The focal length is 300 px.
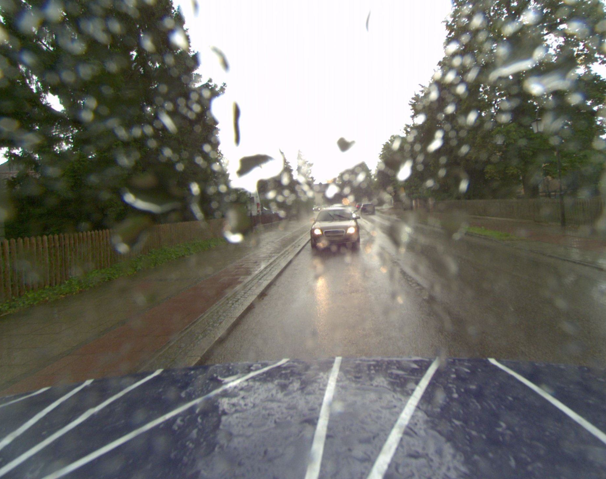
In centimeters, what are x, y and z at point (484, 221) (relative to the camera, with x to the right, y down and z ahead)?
(1013, -94, 1545)

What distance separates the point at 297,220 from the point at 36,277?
2862 cm

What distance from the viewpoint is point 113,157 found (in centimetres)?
740

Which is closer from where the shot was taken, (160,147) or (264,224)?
(160,147)

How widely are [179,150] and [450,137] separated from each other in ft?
65.1

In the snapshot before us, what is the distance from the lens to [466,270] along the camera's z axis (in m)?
6.54

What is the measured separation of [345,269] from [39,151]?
7.96m

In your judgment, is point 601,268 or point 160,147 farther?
point 160,147

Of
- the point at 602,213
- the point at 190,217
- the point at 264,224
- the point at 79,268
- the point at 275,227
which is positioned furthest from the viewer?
the point at 275,227

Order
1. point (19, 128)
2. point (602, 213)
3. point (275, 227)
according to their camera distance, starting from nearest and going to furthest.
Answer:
point (19, 128) < point (602, 213) < point (275, 227)

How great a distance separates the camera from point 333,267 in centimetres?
794

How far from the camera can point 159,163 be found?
11.0 metres

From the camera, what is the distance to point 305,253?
34.4 ft

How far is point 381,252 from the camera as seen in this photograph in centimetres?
986

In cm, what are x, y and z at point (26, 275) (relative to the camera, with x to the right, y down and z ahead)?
(-434, 52, 544)

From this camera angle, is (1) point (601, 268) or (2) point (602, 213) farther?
(2) point (602, 213)

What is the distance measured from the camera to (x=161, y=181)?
31.9ft

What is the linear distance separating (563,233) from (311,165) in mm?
42411

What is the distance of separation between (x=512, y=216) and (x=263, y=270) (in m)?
13.1

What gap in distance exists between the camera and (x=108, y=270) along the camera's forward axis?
7156 millimetres

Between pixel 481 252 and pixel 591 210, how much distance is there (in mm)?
4933

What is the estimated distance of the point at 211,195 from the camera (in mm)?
12034

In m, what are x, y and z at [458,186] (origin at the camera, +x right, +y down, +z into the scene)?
(11.28, -3.74, 20.00)
